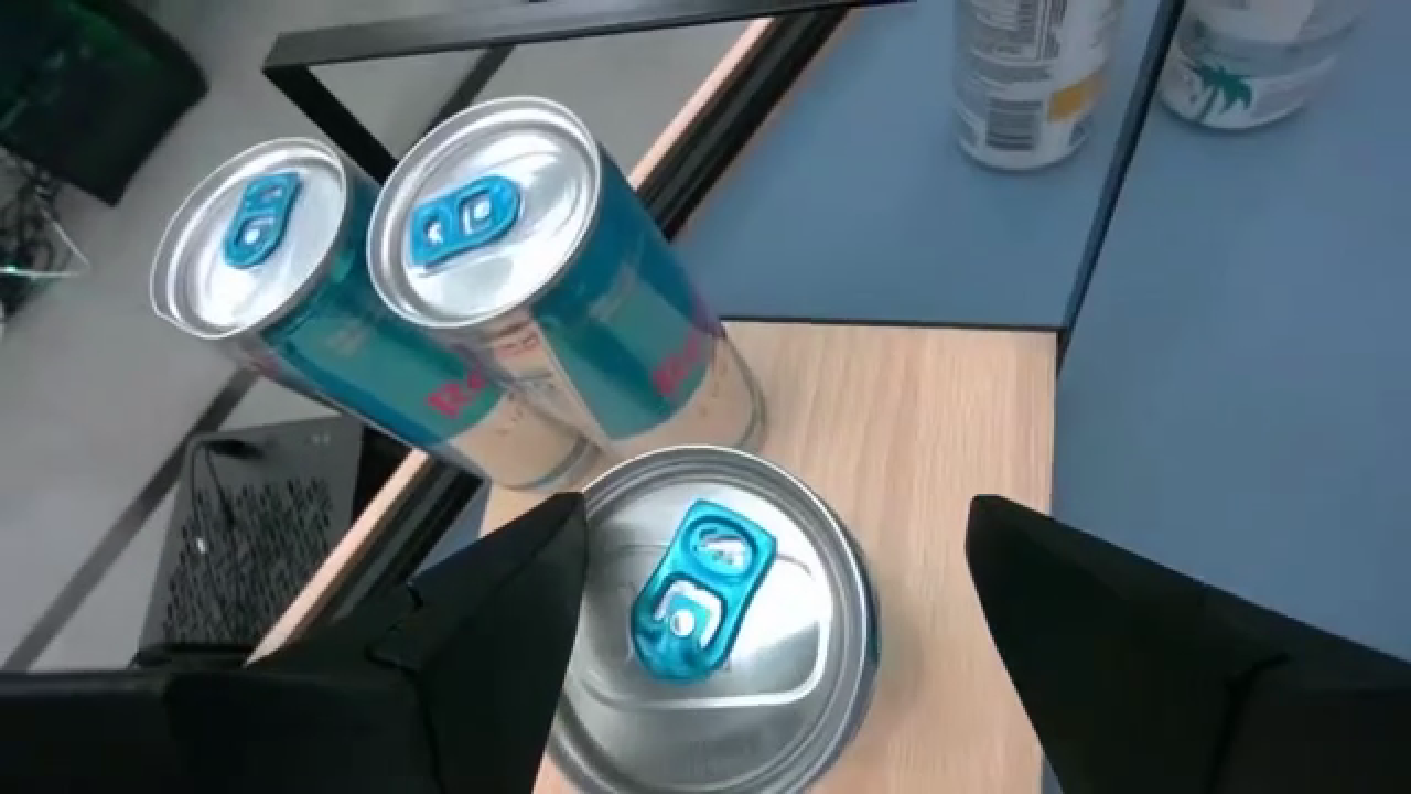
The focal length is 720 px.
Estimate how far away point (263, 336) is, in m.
0.154
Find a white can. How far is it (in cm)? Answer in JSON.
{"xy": [1251, 58], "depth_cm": 24.8}
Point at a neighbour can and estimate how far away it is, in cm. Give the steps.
Location: (1030, 43)
Edge pixels: (955, 84), (1103, 84)
Apparent span = 1103 - 955 = 148 px
Physical span ≈ 5.2 cm
Depth = focal length × physical span / apparent span = 720 × 5.2 / 148 = 25.3 cm
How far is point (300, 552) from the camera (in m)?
0.702
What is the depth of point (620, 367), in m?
0.165
